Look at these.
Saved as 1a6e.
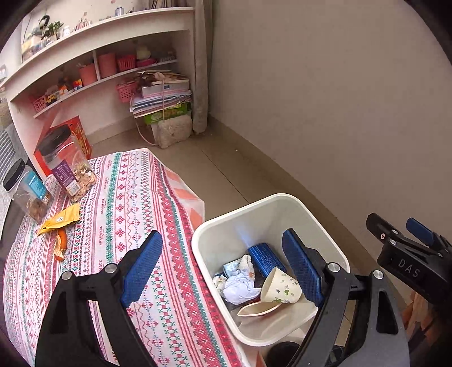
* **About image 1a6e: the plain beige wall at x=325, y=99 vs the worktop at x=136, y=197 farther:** The plain beige wall.
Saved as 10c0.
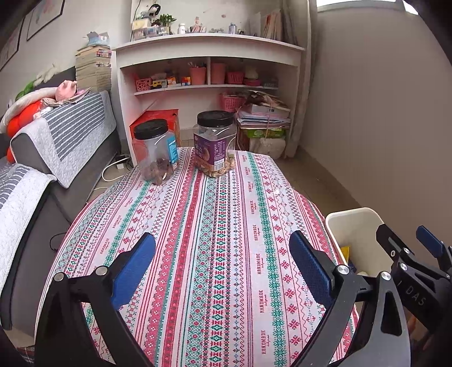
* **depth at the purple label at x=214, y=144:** 42.2 centimeters.
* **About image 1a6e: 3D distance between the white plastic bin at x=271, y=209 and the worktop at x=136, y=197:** 27.7 centimeters.
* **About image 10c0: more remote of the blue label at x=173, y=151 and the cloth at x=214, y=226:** The blue label.
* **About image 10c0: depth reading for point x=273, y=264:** 28.1 centimeters.
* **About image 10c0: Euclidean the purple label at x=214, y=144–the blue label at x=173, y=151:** 12.1 centimeters.
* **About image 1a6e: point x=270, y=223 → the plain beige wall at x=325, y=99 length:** 38.6 centimeters.
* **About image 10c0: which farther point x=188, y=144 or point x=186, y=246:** Point x=188, y=144.
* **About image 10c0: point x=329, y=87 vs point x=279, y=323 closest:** Point x=279, y=323.
